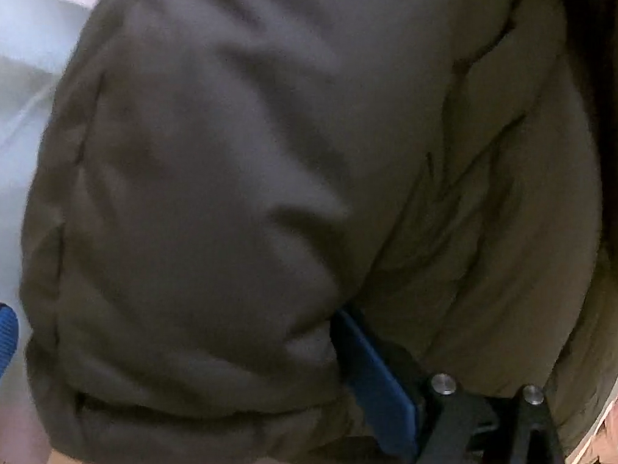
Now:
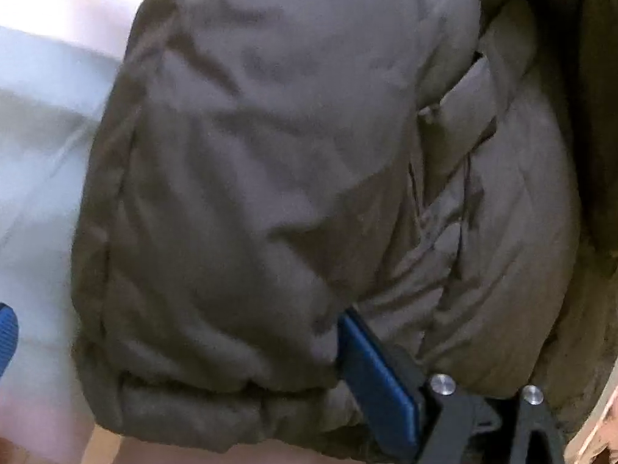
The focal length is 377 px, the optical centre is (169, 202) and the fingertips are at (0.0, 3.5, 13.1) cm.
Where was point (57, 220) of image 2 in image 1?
[13, 194]
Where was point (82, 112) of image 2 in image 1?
[46, 67]
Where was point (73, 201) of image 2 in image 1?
[30, 171]
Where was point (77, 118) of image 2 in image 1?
[40, 75]
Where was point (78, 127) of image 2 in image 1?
[41, 87]
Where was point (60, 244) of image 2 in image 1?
[13, 220]
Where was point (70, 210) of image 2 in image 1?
[26, 182]
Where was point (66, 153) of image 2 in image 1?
[26, 116]
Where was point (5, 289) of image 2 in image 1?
out of view
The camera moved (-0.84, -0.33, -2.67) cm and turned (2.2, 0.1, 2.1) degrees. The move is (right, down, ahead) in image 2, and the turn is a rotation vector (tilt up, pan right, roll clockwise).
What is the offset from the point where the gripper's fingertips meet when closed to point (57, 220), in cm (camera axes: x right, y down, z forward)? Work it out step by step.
Match in image 1: (13, 194)
Lens distortion: too large to triangulate
Depth by eye ~ 15.2 cm
Right of the camera = (x - centre x) * depth / focal length = (57 - 169) * 15.2 / 377 = -4.5 cm
Down from the camera = (y - centre y) * depth / focal length = (220 - 202) * 15.2 / 377 = 0.7 cm
Offset = (right, down, depth) - fingertips = (-4.5, 0.7, 15.2) - (0.0, 3.5, 13.1) = (-4.5, -2.8, 2.1) cm
If I closed now, would that point be between the fingertips? no
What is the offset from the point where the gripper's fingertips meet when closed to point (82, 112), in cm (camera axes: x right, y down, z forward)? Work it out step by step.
Match in image 1: (46, 67)
Lens distortion: too large to triangulate
Depth by eye ~ 15.0 cm
Right of the camera ~ -3.6 cm
Down from the camera ~ -3.7 cm
Offset = (right, down, depth) - fingertips = (-3.6, -3.7, 15.0) - (0.0, 3.5, 13.1) = (-3.6, -7.2, 1.9) cm
If I closed now, would that point be between the fingertips? no
